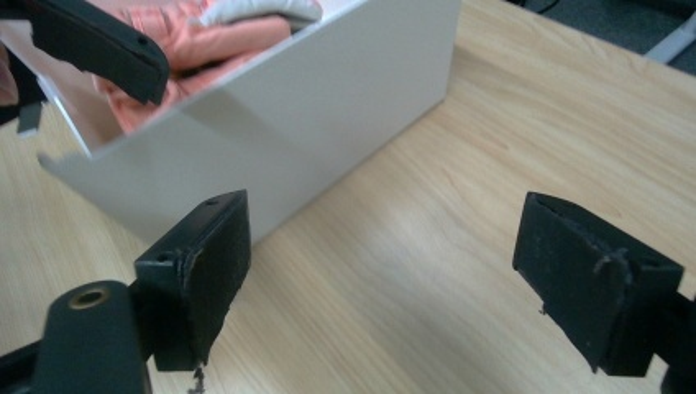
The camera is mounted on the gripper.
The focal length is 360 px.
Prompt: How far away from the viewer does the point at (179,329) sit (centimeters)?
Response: 7 centimeters

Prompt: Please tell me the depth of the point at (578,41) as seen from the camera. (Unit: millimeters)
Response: 382 millimeters

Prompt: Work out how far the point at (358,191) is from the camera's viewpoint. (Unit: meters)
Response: 0.31 meters

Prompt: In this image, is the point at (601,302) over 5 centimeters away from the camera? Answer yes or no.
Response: yes

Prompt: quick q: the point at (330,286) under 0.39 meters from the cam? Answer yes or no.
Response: yes

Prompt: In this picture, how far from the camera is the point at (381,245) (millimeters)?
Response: 276 millimeters

